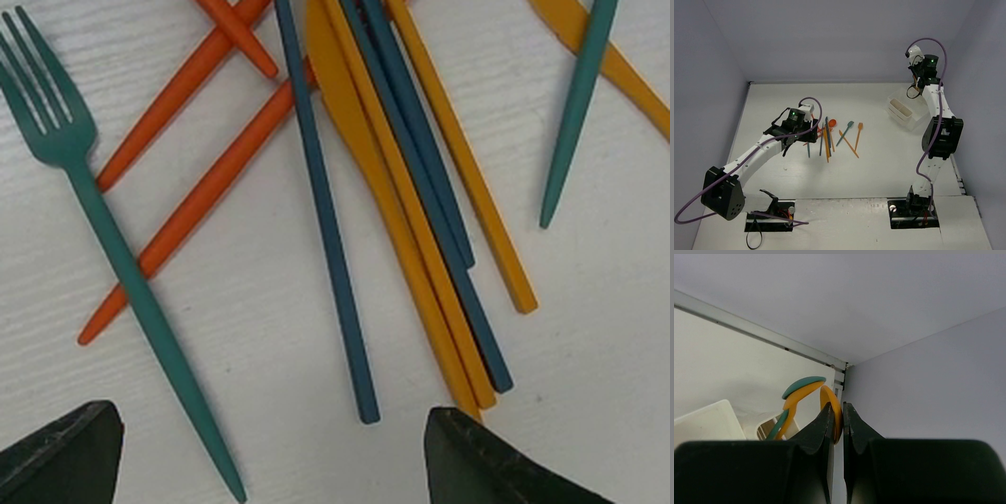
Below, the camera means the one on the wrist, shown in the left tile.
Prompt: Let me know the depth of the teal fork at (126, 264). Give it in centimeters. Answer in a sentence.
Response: The teal fork at (126, 264) sits about 24.7 cm away.

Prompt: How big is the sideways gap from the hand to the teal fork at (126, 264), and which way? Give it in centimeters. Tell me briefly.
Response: From here, 5.3 cm to the left.

